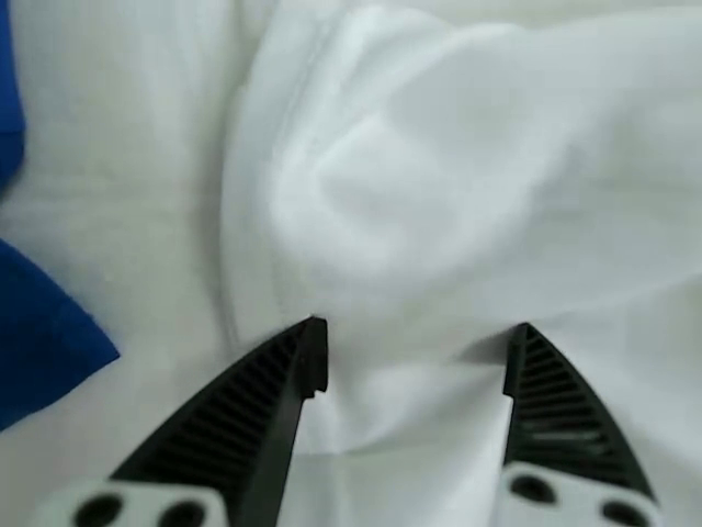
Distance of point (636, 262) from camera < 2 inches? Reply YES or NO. NO.
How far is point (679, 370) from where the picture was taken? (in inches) Its depth is about 5.7 inches.
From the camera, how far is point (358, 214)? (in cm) I'd estimate 13.3 centimetres.
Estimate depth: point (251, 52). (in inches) 4.4 inches from the camera.
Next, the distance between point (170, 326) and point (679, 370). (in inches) Best guess: 5.6 inches.
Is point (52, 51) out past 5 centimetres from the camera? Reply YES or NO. YES.
